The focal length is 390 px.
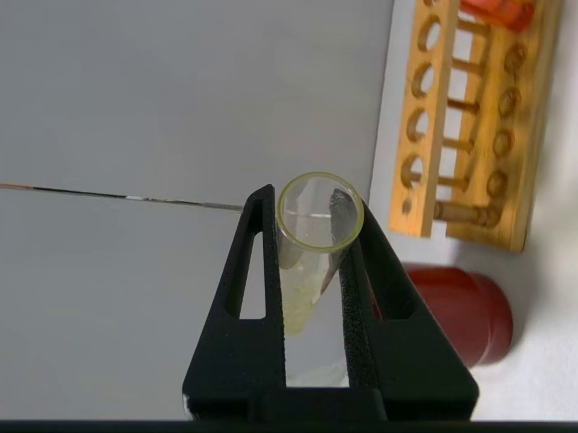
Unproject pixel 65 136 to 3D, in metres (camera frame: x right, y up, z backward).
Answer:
(-0.214, 0.077, -0.361)

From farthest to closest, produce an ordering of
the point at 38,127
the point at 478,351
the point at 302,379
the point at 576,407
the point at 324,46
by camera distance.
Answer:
the point at 302,379 > the point at 324,46 > the point at 38,127 > the point at 478,351 > the point at 576,407

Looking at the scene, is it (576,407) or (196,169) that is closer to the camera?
(576,407)

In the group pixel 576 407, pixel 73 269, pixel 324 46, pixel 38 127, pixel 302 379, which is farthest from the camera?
pixel 302 379

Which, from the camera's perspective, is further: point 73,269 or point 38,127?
point 73,269

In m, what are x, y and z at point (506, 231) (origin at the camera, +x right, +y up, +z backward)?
(0.149, -0.011, -0.273)

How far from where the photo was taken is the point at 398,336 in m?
0.08

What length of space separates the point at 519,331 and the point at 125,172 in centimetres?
36.3

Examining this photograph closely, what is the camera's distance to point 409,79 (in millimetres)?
266

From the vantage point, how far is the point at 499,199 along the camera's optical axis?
281 millimetres

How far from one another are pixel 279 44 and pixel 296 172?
14.1 cm

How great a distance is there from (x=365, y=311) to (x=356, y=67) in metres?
0.42

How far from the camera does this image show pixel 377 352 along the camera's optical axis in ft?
0.24

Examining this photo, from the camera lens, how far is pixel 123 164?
0.38 meters

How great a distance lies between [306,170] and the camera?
45.2cm

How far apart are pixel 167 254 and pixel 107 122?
146 mm

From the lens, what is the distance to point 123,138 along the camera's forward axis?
37.9 cm

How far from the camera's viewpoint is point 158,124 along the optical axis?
38.9cm

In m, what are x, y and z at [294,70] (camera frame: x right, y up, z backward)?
(0.006, 0.163, -0.432)

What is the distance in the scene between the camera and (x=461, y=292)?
270 millimetres

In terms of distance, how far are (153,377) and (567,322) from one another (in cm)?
38.1

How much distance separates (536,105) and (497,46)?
2.33 inches

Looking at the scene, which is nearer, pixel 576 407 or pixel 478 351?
pixel 576 407
